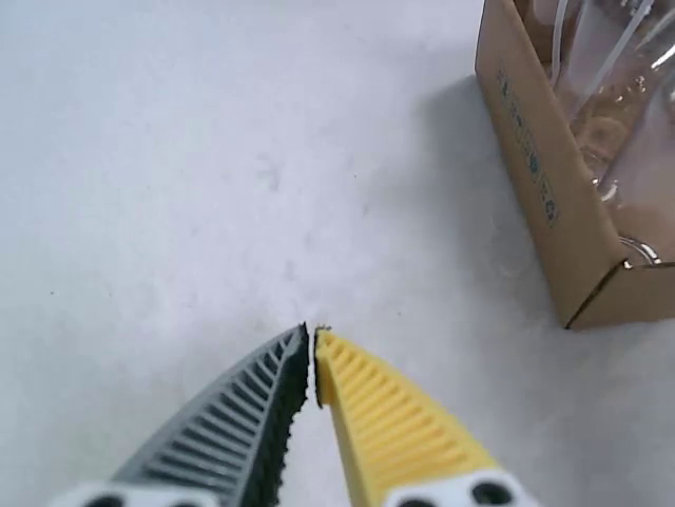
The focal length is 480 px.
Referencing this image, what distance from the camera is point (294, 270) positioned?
0.207 meters

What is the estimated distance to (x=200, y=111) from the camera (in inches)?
10.53

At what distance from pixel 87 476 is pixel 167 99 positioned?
0.198 m

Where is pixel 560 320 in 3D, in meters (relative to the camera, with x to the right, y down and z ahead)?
(0.084, 0.025, 0.181)

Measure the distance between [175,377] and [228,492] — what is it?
11.7cm

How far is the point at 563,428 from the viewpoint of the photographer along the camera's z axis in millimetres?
162

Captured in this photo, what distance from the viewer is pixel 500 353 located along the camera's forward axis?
17.8cm

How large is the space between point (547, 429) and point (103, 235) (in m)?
0.208

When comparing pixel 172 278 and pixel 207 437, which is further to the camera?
pixel 172 278

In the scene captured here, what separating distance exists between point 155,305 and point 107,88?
0.520ft

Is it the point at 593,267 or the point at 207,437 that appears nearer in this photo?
the point at 207,437

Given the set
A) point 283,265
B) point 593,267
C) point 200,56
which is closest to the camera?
point 593,267

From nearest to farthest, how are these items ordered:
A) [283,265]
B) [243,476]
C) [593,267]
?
[243,476], [593,267], [283,265]

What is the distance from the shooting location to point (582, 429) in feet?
0.529

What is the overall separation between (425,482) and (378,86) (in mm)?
220

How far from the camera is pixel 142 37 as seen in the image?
31.0 cm

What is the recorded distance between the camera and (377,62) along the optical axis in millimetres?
270

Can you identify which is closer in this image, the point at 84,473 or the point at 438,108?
the point at 84,473

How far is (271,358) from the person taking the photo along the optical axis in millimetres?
124

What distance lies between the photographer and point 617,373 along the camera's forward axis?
16.9 cm

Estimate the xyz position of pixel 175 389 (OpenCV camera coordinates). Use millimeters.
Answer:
(-64, 52, 187)

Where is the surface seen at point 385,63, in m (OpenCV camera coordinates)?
(0.026, -0.107, 0.268)

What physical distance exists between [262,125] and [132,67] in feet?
0.346
